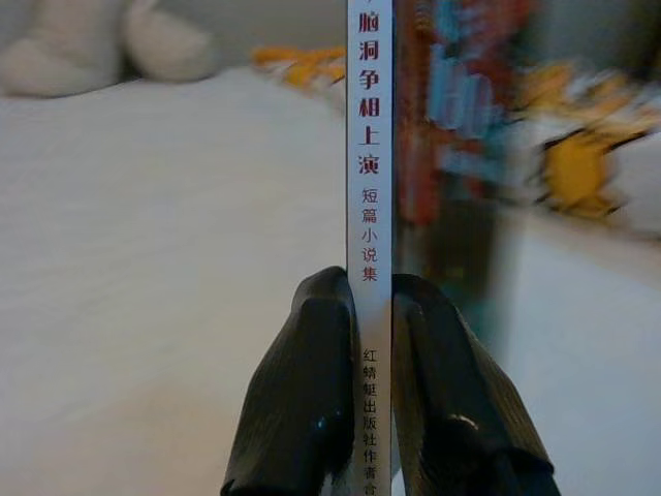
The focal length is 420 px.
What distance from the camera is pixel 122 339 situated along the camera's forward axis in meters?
0.31

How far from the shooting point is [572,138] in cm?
39.8

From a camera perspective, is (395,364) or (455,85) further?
(455,85)

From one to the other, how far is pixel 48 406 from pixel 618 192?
47.8 cm

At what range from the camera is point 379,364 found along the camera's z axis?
0.296 ft

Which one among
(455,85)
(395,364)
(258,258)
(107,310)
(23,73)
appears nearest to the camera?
(395,364)

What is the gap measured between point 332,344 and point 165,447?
0.732 feet

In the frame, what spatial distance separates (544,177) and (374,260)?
0.40 metres

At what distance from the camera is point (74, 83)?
90.6cm

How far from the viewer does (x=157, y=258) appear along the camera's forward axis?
0.39 metres

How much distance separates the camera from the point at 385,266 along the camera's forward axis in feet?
0.28

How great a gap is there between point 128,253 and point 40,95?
695mm

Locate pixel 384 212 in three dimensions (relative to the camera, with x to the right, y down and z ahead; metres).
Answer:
(0.010, -0.007, 0.084)

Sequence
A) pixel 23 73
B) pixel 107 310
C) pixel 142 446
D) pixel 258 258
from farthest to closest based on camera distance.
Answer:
pixel 23 73
pixel 258 258
pixel 107 310
pixel 142 446

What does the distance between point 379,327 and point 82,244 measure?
41.4 centimetres

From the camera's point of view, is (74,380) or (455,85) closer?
(455,85)

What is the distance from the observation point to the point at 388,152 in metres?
0.08

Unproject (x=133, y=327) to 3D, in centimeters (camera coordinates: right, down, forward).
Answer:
(-15.5, 6.1, 32.1)

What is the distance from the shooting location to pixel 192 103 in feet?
2.68

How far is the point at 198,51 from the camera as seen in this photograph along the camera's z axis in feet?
3.20

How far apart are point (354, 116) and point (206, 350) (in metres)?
0.26

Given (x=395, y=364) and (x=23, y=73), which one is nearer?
(x=395, y=364)

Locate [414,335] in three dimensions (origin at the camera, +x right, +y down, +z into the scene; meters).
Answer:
(0.014, 0.015, 0.073)
